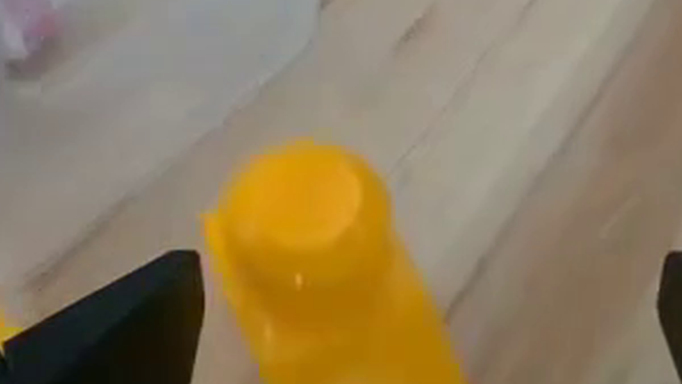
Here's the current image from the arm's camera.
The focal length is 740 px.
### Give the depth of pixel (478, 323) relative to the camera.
~0.163 meters

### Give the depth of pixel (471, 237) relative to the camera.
~0.173 meters

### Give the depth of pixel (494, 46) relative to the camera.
~0.203 meters

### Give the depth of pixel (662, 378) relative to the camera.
~0.156 meters

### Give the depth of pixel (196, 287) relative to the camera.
~0.106 meters

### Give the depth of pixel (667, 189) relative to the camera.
~0.179 meters

